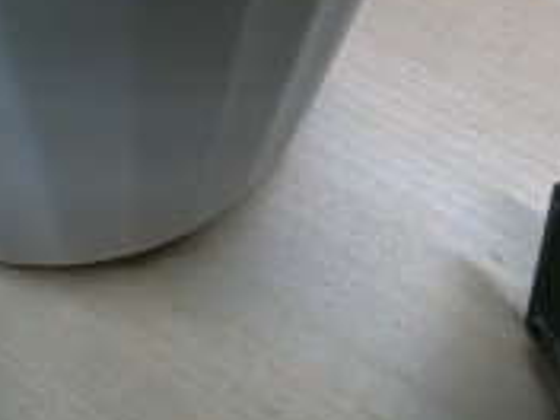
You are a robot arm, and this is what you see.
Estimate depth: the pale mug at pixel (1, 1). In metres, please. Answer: 0.045m
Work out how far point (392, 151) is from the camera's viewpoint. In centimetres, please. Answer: 11.7cm
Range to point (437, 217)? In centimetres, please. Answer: 11.4cm
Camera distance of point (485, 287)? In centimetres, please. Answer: 11.1cm
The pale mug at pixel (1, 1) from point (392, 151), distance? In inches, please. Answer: 3.2in
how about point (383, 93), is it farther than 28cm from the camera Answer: no
